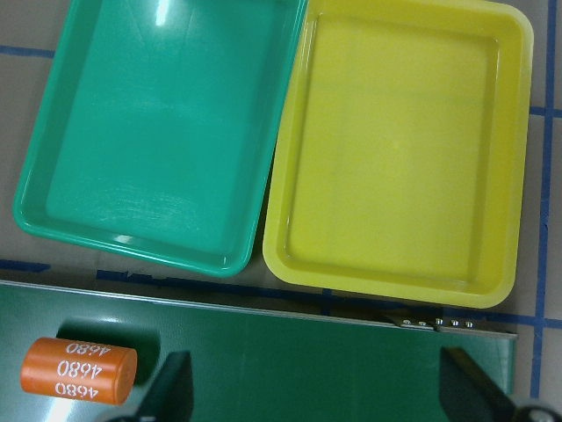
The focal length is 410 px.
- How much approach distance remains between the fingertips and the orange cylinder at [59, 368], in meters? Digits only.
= 0.170
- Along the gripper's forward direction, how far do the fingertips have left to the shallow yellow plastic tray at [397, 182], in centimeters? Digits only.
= 29.9
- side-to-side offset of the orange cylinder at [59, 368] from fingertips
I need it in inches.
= 7.8 left
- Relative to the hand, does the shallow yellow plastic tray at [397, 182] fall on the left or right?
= right
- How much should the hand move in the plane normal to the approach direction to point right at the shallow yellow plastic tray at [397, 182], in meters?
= 0.113 right / 0.057 up
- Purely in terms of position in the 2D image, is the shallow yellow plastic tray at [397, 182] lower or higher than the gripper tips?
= higher
